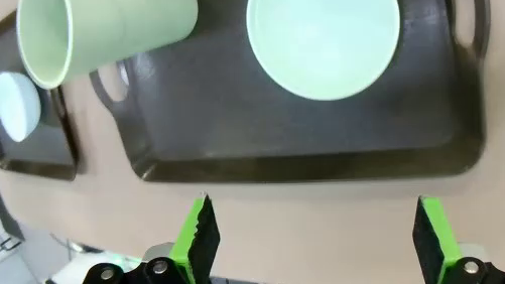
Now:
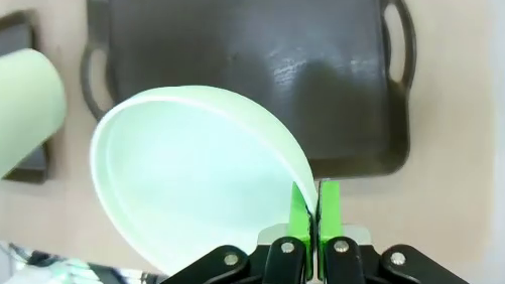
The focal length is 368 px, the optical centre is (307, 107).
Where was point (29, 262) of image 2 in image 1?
[84, 250]
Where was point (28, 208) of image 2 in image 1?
[66, 203]
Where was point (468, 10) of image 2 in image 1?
out of view
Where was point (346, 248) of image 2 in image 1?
on the gripper
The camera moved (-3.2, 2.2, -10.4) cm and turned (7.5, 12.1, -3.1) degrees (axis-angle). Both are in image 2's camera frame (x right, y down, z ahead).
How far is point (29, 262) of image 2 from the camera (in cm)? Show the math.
Match in image 1: (84, 250)
Lens distortion: too large to triangulate
Depth ≈ 68.9 cm
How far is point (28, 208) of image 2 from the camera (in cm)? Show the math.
Match in image 1: (66, 203)
Lens distortion: too large to triangulate
Depth ≈ 52.8 cm
